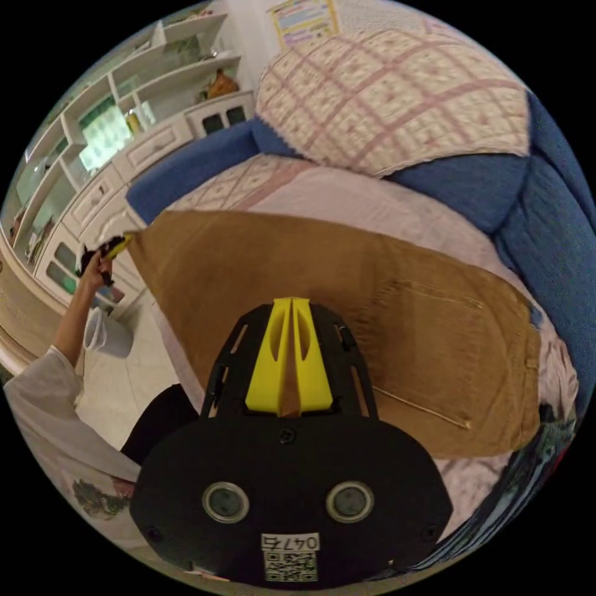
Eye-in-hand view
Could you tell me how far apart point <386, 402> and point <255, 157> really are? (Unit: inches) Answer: 79.8 in.
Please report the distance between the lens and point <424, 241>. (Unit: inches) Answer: 21.4 in.
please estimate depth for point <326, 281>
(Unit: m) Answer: 0.516 m.
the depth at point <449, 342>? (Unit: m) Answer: 0.368 m.
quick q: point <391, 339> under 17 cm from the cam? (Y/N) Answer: N.
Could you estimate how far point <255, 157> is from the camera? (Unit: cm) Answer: 132.2 cm.
